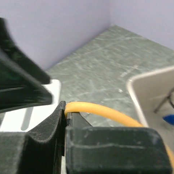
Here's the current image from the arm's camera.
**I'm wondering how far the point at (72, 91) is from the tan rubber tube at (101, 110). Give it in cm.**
Close to 51.8 centimeters.

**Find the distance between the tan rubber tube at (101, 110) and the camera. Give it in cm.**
About 10.8 centimeters.

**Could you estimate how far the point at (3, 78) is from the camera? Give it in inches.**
Roughly 6.2 inches.

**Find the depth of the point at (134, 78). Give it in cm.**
I'd estimate 40.8 centimeters.

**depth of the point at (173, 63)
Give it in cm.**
Somewhere near 59.0 centimeters.

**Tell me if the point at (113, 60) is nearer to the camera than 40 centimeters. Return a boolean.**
False

